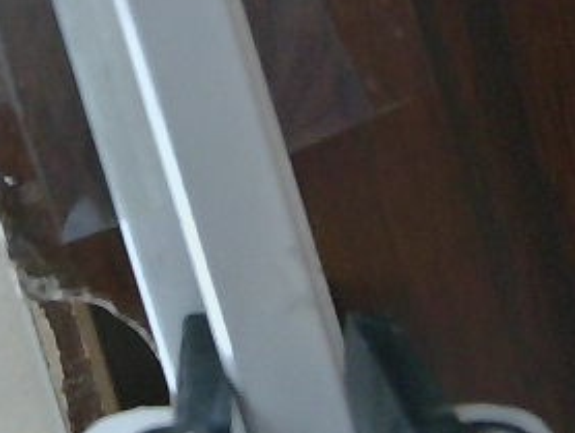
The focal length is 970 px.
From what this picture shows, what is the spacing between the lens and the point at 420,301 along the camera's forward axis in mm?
291

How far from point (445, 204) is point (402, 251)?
0.02 metres

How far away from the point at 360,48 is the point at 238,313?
0.16 meters

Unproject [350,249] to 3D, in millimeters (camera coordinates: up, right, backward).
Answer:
(-9, 18, -286)

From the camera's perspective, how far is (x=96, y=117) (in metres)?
0.17

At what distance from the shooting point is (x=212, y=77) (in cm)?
14.1

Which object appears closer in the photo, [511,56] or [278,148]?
[278,148]

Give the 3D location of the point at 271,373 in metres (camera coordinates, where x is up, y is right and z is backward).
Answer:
(-0.023, -0.002, -0.145)

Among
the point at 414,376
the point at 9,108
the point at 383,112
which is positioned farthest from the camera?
the point at 383,112

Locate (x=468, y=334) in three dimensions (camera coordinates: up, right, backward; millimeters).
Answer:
(-34, 53, -295)

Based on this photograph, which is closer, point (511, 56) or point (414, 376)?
point (414, 376)

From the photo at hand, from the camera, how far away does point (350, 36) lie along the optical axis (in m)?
0.28

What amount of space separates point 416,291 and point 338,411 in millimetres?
147

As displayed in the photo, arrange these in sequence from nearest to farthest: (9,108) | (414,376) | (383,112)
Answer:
(414,376)
(9,108)
(383,112)

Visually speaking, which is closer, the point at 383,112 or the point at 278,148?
the point at 278,148

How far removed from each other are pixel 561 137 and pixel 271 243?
0.18 m

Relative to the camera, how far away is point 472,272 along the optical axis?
0.964ft

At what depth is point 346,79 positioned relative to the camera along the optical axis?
28.3 centimetres

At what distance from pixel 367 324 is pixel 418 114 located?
0.15 meters

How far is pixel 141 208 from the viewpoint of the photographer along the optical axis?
6.51 inches

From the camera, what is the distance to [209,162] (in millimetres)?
142

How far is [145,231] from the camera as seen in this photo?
166mm
